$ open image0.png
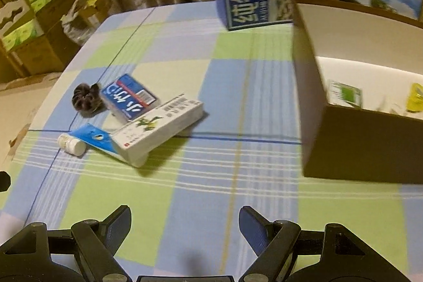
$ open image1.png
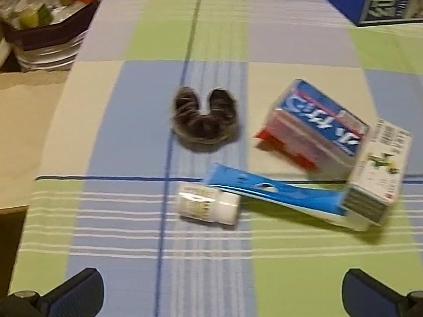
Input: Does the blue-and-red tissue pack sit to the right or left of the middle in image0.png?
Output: left
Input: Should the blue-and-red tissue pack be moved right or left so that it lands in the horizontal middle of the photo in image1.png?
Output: left
